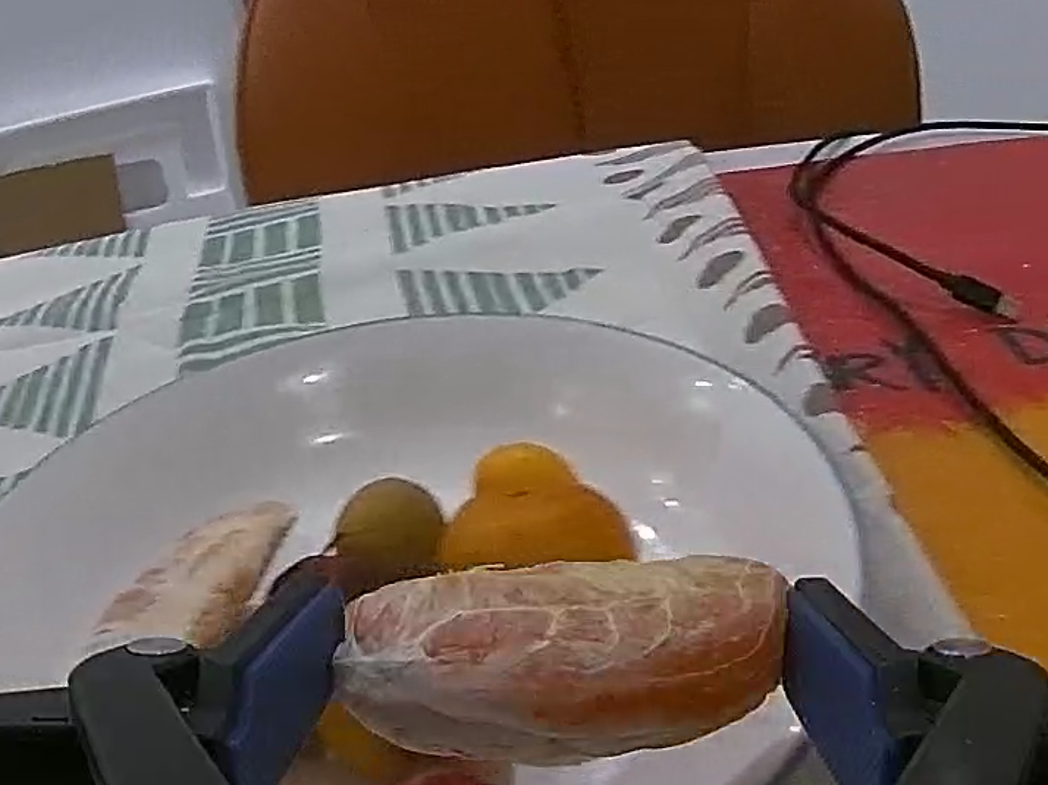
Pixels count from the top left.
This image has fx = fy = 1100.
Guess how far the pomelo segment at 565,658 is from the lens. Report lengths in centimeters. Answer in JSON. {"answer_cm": 12.1}
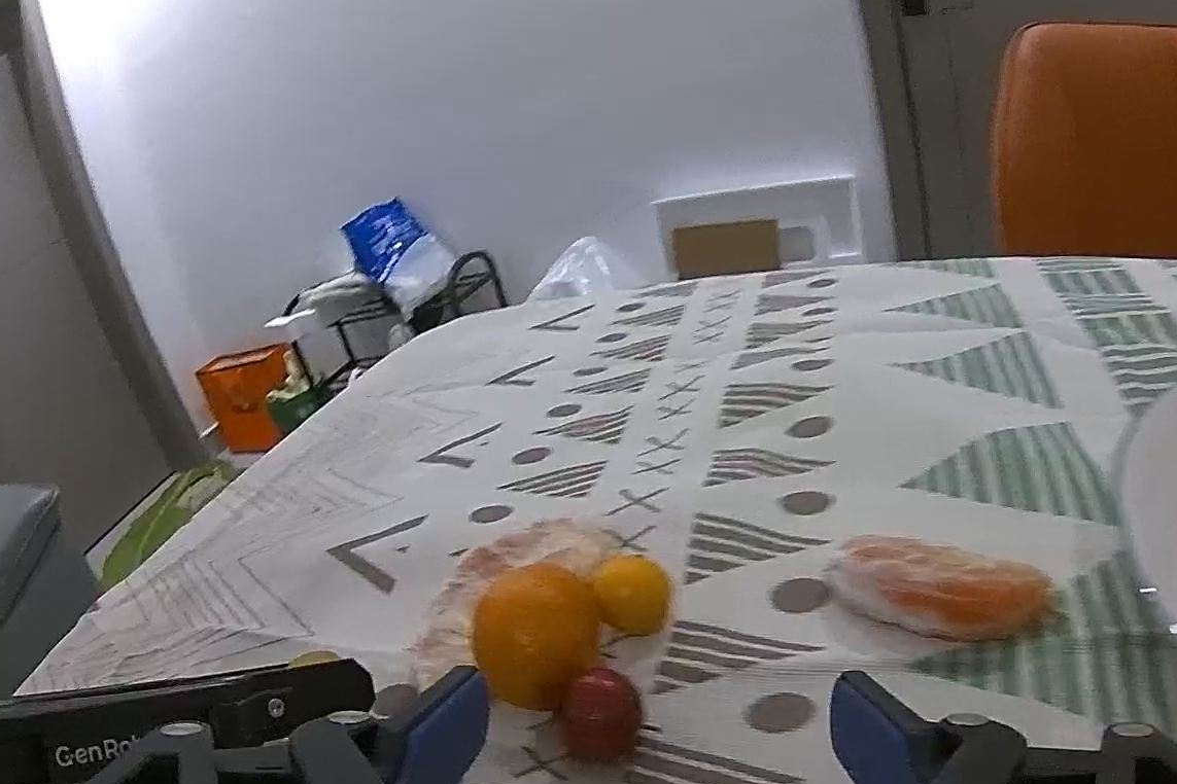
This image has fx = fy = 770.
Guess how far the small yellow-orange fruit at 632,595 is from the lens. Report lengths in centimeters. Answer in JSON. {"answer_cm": 23.2}
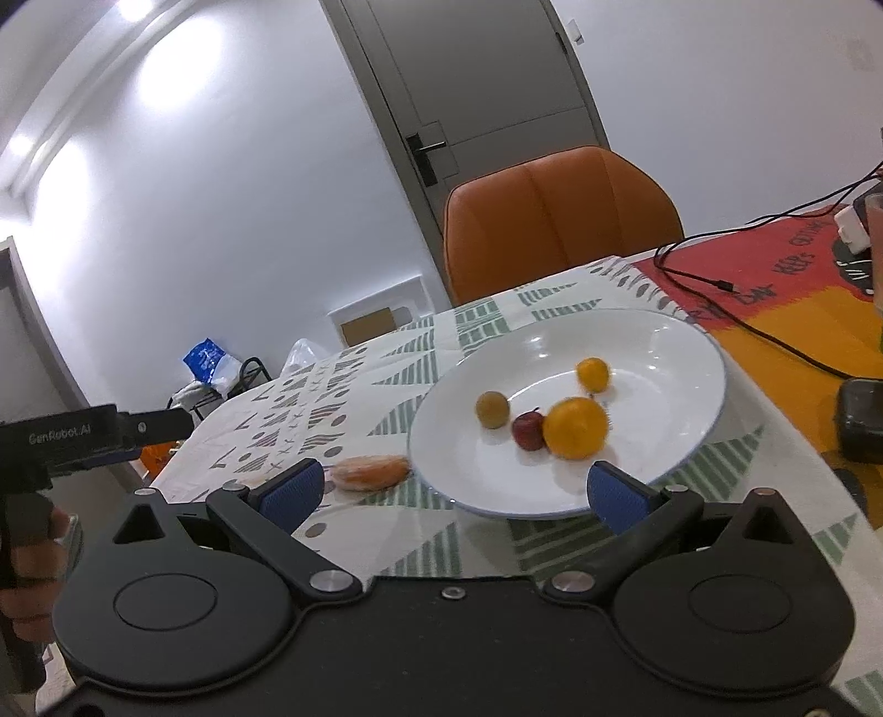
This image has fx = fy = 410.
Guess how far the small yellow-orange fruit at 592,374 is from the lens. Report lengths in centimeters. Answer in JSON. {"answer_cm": 27.7}
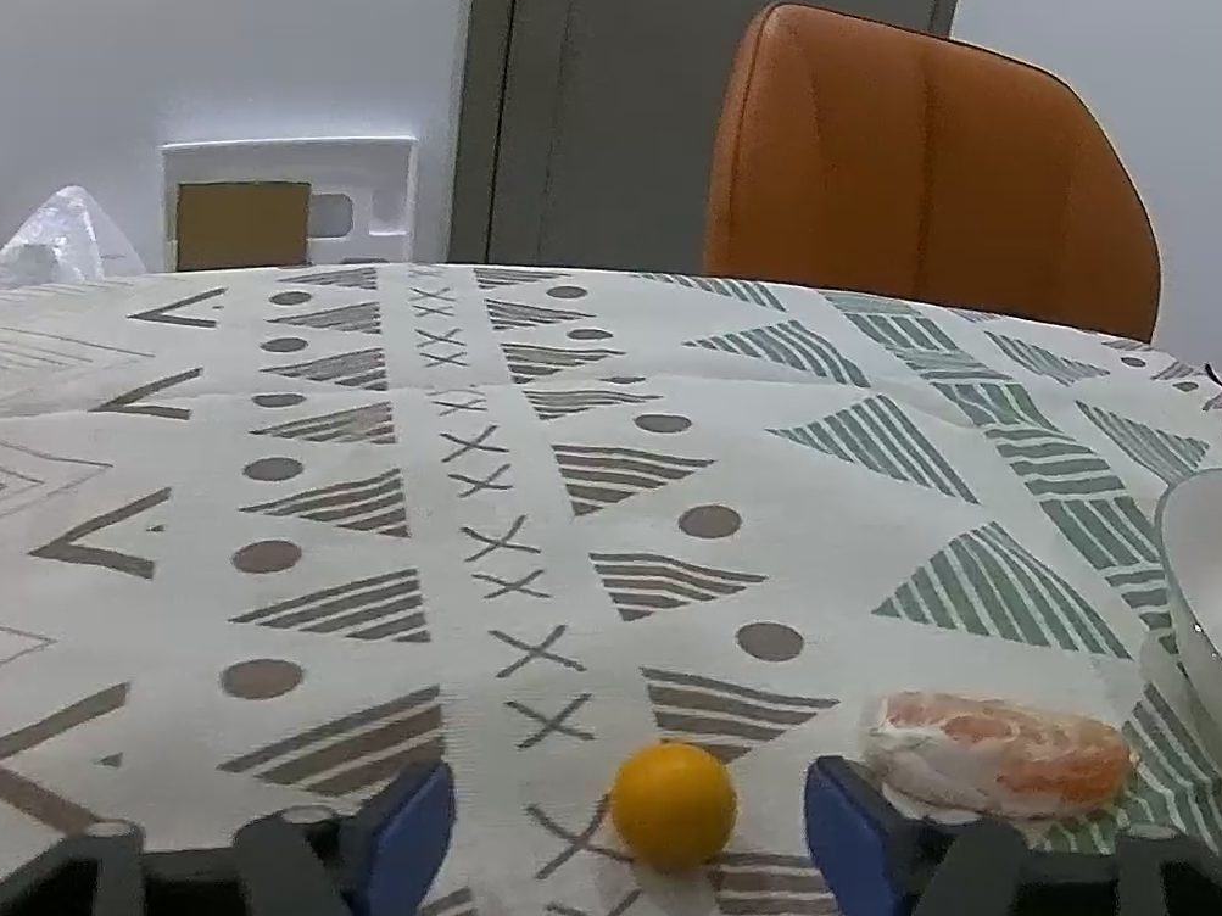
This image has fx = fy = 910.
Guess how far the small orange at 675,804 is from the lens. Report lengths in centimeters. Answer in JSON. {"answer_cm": 16.7}
